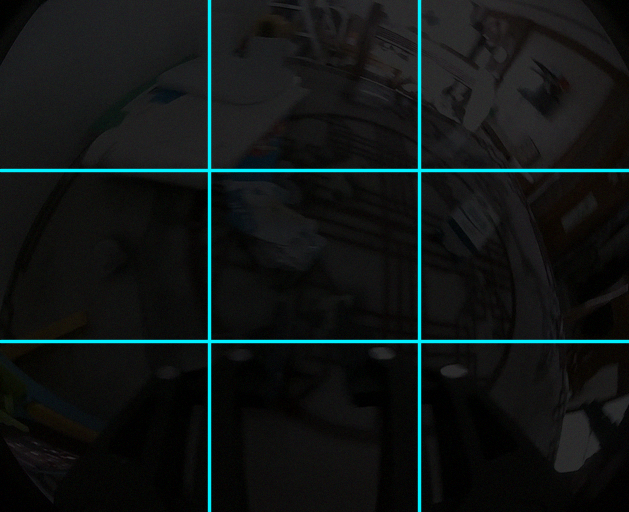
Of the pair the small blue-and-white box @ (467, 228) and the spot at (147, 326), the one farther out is the small blue-and-white box @ (467, 228).
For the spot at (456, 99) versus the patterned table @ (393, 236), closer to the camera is the patterned table @ (393, 236).
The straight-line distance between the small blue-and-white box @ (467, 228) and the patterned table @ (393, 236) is 8.9 centimetres.
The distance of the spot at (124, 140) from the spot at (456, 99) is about 71.1 centimetres.
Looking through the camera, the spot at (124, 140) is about 18.1 centimetres away.
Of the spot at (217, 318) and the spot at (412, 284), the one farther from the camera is the spot at (412, 284).
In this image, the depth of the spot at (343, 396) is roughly 15.5 centimetres.
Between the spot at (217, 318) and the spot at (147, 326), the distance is 5.8 centimetres.
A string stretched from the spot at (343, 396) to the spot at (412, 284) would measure 12.2 centimetres.
